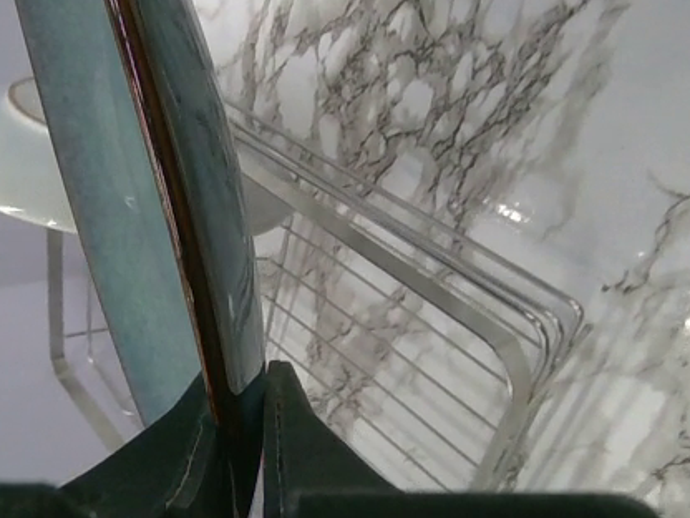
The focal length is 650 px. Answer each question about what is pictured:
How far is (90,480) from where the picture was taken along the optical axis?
0.249ft

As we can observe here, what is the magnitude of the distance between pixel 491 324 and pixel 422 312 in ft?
0.503

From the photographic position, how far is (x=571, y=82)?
0.323 metres

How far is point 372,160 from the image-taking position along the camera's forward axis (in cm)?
41.1

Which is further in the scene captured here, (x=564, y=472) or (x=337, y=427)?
(x=337, y=427)

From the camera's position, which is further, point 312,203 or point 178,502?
point 312,203

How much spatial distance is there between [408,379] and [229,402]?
319 millimetres

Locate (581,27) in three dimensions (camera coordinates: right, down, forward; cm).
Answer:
(10.9, -10.7, 31.7)

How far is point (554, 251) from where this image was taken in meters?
0.341

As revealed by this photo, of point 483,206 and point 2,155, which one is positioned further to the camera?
point 483,206

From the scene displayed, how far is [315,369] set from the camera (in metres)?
0.473

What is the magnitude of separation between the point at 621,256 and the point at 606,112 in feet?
0.221

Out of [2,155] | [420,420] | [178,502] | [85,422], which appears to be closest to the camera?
[178,502]

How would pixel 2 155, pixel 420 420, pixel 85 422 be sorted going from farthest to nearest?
pixel 85 422 > pixel 420 420 > pixel 2 155

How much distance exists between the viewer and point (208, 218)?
0.103m

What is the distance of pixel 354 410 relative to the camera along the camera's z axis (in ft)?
1.482

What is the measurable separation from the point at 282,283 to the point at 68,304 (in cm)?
29.3

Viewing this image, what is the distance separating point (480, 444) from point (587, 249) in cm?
13.2

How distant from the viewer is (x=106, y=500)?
6.8cm

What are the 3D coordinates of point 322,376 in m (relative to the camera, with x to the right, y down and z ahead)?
(-0.017, 0.085, 0.468)

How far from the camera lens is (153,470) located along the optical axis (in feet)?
0.263

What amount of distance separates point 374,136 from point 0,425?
38.7 cm

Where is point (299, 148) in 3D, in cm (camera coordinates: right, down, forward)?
(-3.2, -7.6, 45.2)
